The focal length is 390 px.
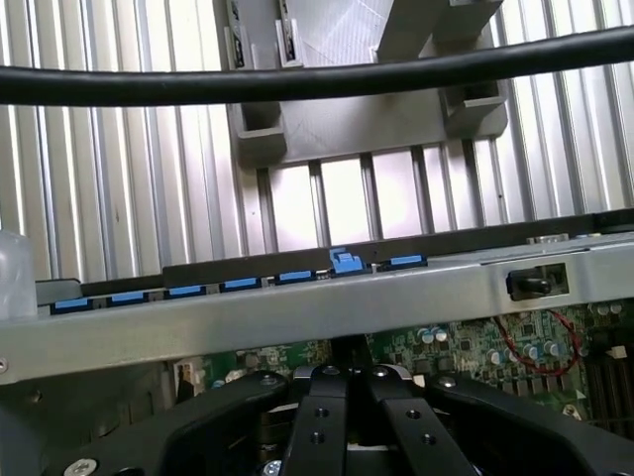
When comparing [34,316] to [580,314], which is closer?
[34,316]

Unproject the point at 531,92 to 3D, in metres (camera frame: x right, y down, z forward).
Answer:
(0.169, -0.118, 0.303)

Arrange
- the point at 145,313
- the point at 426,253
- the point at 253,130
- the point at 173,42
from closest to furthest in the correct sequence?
the point at 145,313, the point at 253,130, the point at 426,253, the point at 173,42

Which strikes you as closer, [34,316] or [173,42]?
[34,316]

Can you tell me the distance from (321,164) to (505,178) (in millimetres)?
142

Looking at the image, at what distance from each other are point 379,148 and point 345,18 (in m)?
0.10

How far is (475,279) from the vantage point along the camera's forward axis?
120 millimetres

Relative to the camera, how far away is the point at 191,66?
0.29 meters

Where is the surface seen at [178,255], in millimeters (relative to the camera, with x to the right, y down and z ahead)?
(-101, 9, 287)

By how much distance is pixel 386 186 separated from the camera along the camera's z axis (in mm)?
295

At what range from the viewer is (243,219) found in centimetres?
29.0

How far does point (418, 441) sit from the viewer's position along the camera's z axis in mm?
77

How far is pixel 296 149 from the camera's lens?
29.0cm

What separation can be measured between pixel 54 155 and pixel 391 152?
25.3 centimetres

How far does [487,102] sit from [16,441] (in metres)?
0.29

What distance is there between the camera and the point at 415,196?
295mm

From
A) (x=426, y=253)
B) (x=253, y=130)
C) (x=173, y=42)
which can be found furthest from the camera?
(x=173, y=42)

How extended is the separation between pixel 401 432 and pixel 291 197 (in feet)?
0.75

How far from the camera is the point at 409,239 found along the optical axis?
27.6 cm

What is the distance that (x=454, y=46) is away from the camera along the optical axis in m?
0.29

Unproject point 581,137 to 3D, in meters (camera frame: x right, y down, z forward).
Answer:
(0.207, -0.082, 0.302)

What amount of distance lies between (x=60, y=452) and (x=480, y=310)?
0.16 metres

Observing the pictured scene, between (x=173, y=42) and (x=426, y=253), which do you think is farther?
(x=173, y=42)
